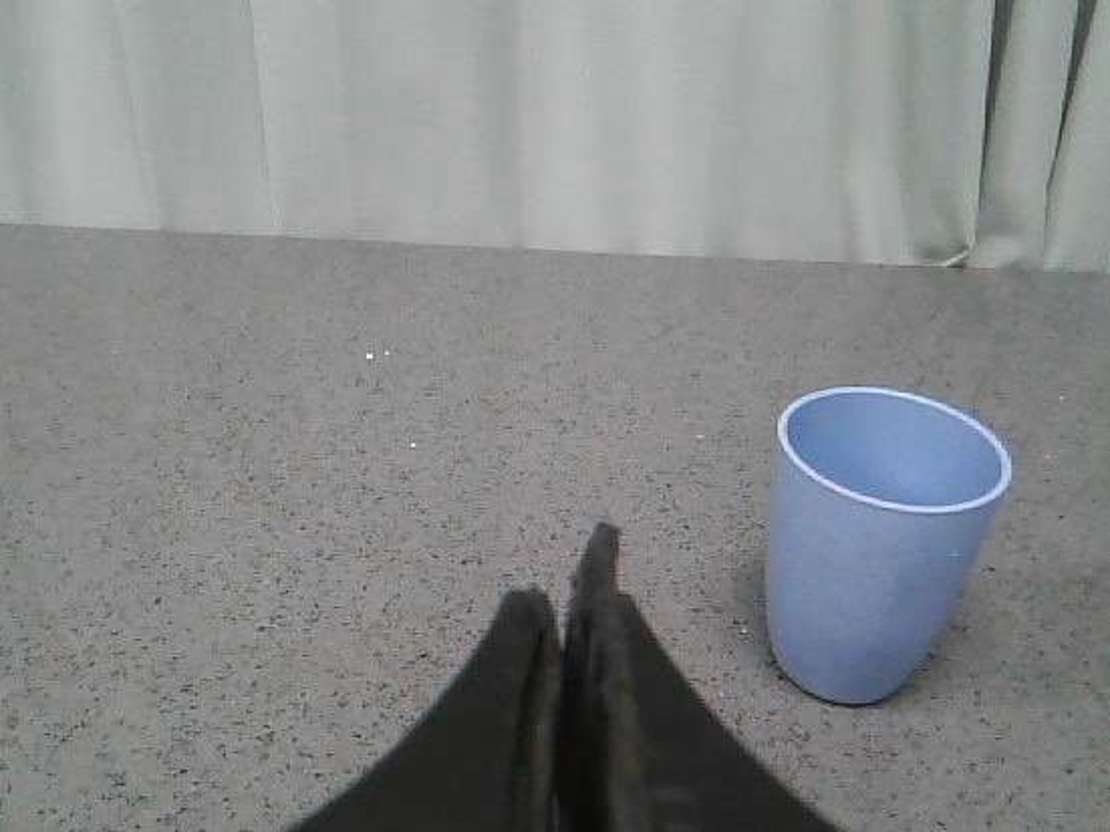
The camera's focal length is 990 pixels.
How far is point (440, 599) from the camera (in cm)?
42.5
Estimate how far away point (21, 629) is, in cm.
40.2
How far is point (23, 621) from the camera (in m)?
0.405
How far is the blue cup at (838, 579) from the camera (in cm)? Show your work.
True size ≈ 11.8 cm
Edges: (794, 679), (919, 397)
Size in the image = √((919 - 794)² + (679 - 397)²) = 308 px
Distance = focal length · true size / size in the image = 990 · 11.8 / 308 = 37.9 cm
